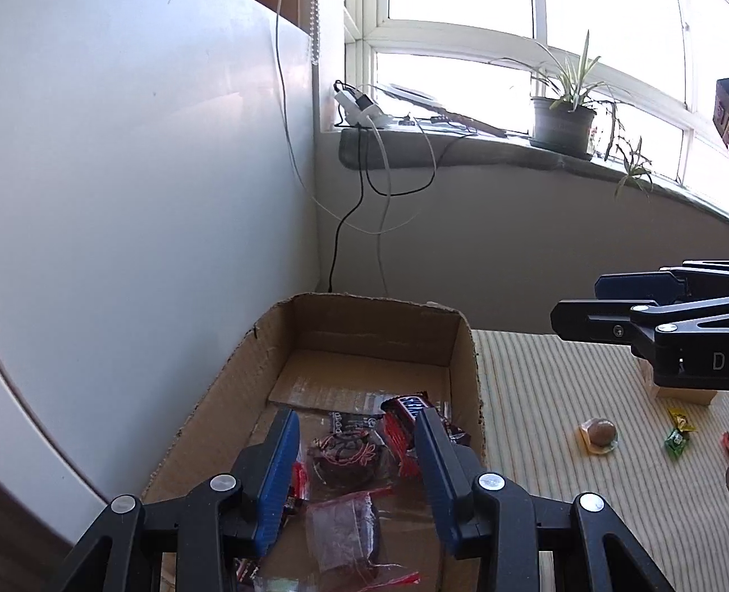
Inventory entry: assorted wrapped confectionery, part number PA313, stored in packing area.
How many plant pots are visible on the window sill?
One plant pot
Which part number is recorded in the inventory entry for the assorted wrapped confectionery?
The recorded part number is PA313.
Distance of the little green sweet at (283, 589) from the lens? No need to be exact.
approximately 130 millimeters
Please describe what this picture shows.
Dark gripper fingers are positioned over an open cardboard box holding several packaged items, beside a striped surface with small wrapped items and a window sill with a plant and cables.
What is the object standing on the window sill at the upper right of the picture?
A potted plant
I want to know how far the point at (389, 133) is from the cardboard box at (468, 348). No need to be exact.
approximately 469 millimeters
